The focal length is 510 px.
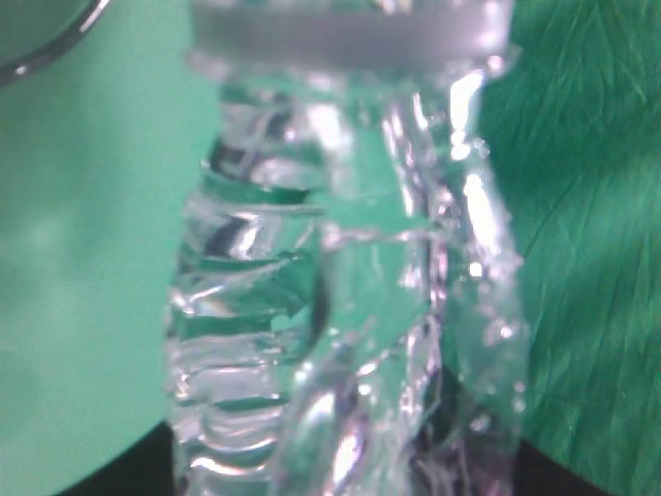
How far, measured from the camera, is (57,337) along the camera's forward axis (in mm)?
173

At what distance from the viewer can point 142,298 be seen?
203mm

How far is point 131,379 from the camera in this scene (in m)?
0.21

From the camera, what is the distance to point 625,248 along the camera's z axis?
1.299 ft

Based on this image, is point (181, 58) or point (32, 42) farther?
point (181, 58)

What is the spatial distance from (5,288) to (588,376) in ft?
1.23

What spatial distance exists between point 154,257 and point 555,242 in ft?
1.08

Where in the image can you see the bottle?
[341,290]

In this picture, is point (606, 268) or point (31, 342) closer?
point (31, 342)

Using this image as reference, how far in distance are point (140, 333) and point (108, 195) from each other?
0.197ft

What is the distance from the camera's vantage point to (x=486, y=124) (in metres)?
0.47

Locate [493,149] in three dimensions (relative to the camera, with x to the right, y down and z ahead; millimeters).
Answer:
(145, -72, 460)

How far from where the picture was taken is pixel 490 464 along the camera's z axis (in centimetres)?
7.2

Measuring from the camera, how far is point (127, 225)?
0.625 feet

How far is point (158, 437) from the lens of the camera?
7.8 centimetres

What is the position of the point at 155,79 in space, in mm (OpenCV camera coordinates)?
(-66, -56, 190)

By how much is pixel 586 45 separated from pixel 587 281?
0.712 feet
